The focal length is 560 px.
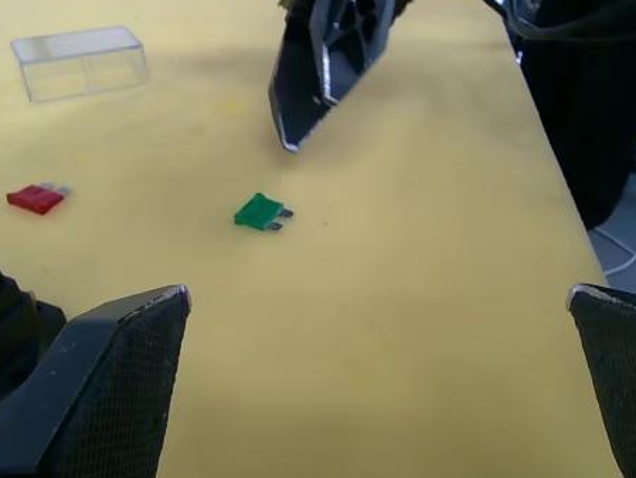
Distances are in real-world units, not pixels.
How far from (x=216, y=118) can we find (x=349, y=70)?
0.327 ft

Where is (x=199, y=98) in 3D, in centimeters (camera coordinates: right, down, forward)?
(-6.6, -7.7, 31.2)

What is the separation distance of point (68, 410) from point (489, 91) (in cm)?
32.1

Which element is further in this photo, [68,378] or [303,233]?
[303,233]

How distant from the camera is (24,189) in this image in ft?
0.77

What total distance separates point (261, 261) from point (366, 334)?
0.163 feet

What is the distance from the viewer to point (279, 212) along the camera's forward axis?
0.736 ft

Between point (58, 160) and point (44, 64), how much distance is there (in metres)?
0.11

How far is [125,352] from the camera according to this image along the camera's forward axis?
0.236ft

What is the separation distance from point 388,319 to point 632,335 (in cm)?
10.2

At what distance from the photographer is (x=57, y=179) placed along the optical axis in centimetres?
24.4

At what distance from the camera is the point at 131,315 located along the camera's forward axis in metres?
0.08

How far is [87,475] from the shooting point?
61mm

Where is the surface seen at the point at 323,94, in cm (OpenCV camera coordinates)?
(0.2, -5.3, 20.7)

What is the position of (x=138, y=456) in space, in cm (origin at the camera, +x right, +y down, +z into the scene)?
(-2.4, 2.9, 7.3)

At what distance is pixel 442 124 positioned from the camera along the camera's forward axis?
29.6 cm

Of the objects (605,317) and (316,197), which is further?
(316,197)

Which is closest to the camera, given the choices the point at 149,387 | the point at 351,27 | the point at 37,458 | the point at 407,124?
the point at 37,458

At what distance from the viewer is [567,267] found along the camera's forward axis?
20.7 cm

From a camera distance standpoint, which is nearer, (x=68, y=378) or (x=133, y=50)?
(x=68, y=378)

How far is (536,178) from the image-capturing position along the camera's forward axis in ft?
0.85

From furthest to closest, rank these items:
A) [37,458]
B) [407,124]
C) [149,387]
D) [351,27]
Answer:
1. [407,124]
2. [351,27]
3. [149,387]
4. [37,458]
